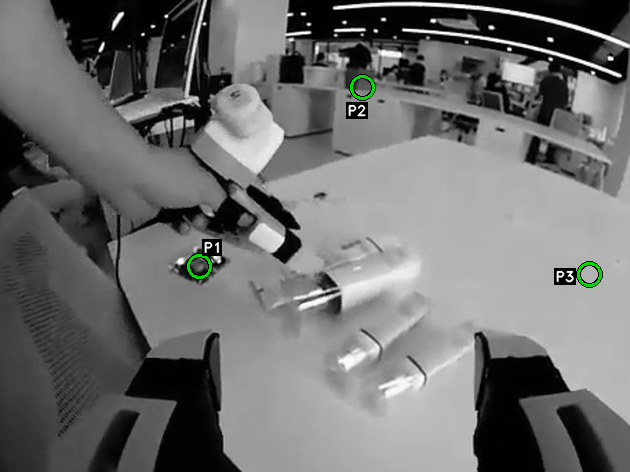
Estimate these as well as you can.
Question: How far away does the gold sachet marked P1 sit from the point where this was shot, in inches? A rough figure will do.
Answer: 14 in from the camera.

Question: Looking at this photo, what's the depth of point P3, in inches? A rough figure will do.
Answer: Roughly 13 in.

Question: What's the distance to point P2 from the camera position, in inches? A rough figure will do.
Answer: Maybe 111 in.

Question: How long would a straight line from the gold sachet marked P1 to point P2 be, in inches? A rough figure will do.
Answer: That's roughly 119 in.

